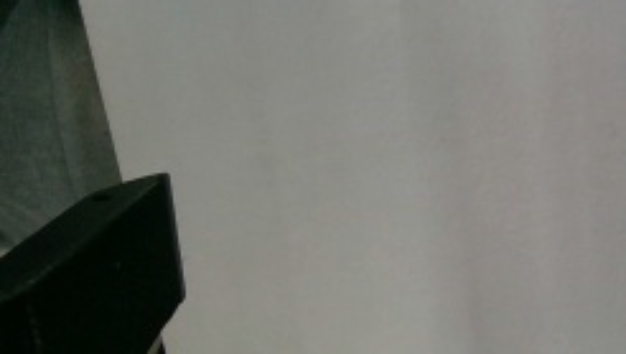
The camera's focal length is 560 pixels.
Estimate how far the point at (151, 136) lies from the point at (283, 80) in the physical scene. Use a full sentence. Going straight from the point at (283, 80) to the point at (151, 136) covers 6.3 centimetres.
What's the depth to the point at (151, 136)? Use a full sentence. The camera is separated from the point at (151, 136) by 25.1 centimetres.
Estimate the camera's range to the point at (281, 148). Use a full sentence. Along the camera's viewing axis, the point at (281, 148) is 23.9 centimetres out.
